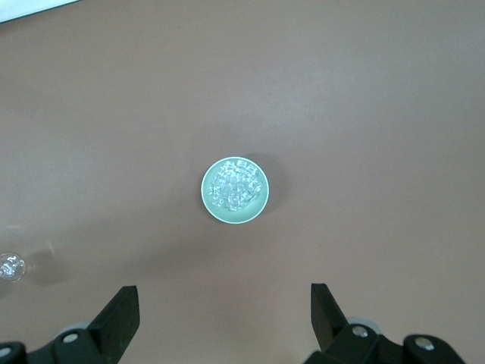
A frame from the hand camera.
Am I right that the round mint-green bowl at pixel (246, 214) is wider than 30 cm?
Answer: no
